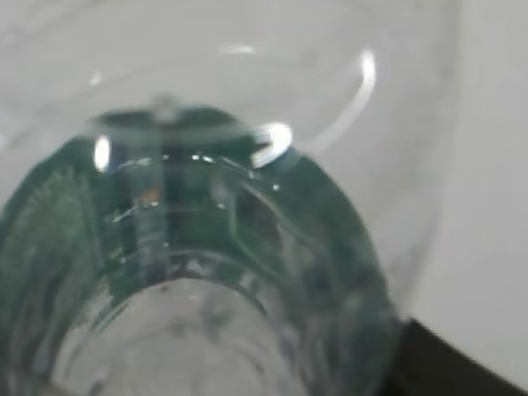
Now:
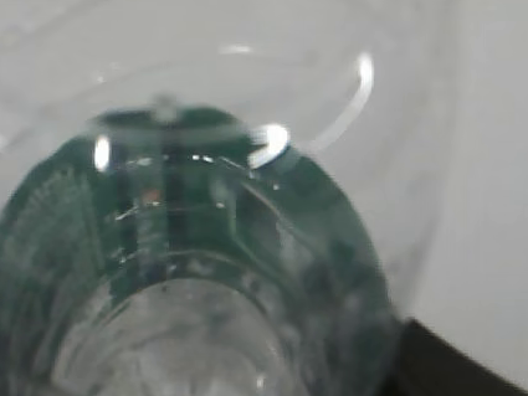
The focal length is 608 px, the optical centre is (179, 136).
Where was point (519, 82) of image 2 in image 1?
[448, 72]
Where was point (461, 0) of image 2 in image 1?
[414, 9]
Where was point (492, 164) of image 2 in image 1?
[420, 130]
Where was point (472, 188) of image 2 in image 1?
[404, 146]
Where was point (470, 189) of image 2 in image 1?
[403, 146]
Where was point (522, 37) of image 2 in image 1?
[456, 38]
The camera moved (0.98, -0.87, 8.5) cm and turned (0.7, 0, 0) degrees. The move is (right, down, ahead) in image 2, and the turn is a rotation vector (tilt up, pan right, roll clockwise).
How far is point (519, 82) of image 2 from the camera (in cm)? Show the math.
In image 1: (448, 72)
Lens distortion: small
With the camera's turn undone = (448, 72) rotated by (-0.7, 0, 0) degrees = (448, 80)
Disparity in x = 448 − 519 = -71 px
Pixels from centre = 448 − 179 = 269 px
Depth = (focal length × move right − pixels from centre × move ahead) / disparity = (608 × 0.98 − 269 × 8.5) / (-71) = (595.84 − 2286.5) / (-71) = -1690.66 / (-71) = 23.8 cm
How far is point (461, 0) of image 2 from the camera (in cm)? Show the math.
In image 1: (414, 9)
Lens distortion: small
With the camera's turn undone = (414, 9) rotated by (-0.7, 0, 0) degrees = (413, 17)
Disparity in x = 413 − 461 = -48 px
Pixels from centre = 413 − 179 = 234 px
Depth = (focal length × move right − pixels from centre × move ahead) / disparity = (608 × 0.98 − 234 × 8.5) / (-48) = (595.84 − 1989) / (-48) = -1393.16 / (-48) = 29.0 cm
